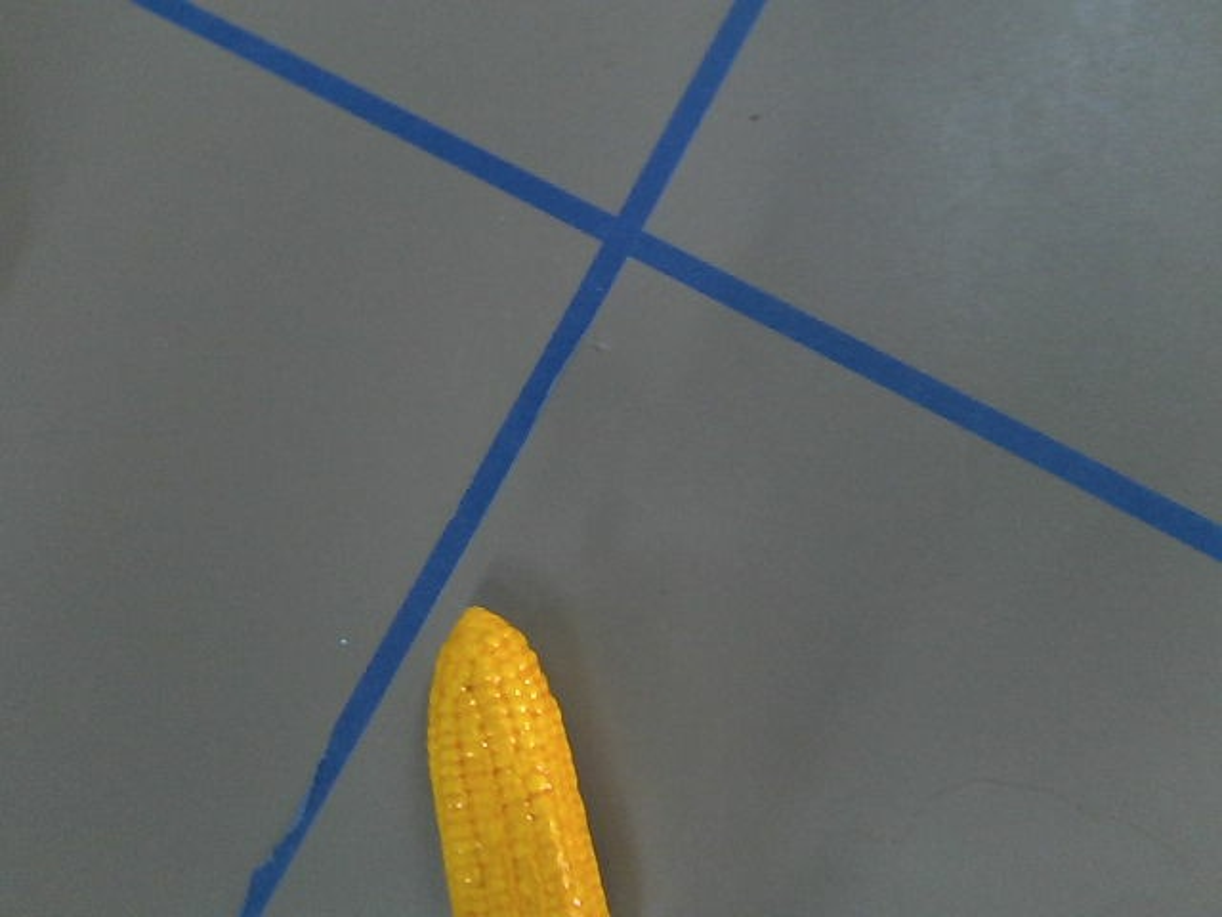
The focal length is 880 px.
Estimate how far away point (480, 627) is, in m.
0.274
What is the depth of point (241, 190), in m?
0.307
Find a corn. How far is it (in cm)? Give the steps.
Location: (510, 812)
Edges: (433, 779), (572, 756)
Span in pixels = sqrt((572 - 433)**2 + (779 - 756)**2) = 141 px
Physical span ~ 4.3 cm
Depth = focal length * physical span / span in pixels = 880 * 4.3 / 141 = 26.8 cm
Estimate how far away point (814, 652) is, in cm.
27.8
